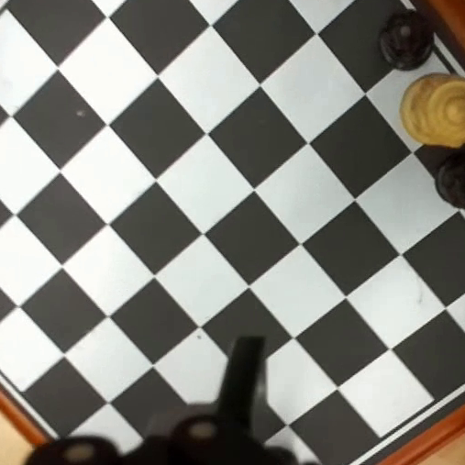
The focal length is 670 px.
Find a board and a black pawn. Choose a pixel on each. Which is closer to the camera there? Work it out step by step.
Board: pixel (147, 163), depth: about 37.3 cm
Black pawn: pixel (407, 35), depth: about 32.4 cm
Depths: 32.4 < 37.3
Closer to the camera: black pawn
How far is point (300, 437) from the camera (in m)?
0.409
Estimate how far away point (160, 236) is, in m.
0.384
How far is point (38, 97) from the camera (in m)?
0.370
